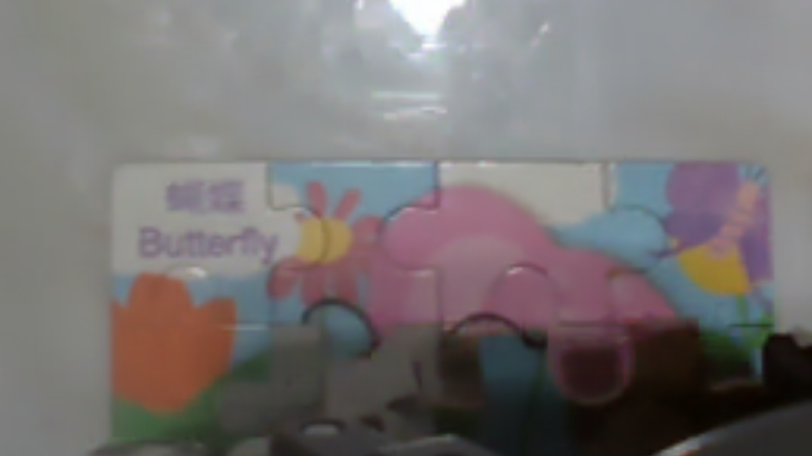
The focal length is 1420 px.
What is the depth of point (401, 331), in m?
0.260
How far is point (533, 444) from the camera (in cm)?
25.7
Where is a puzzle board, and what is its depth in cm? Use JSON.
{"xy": [297, 268], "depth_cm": 26.1}
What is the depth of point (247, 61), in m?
0.265
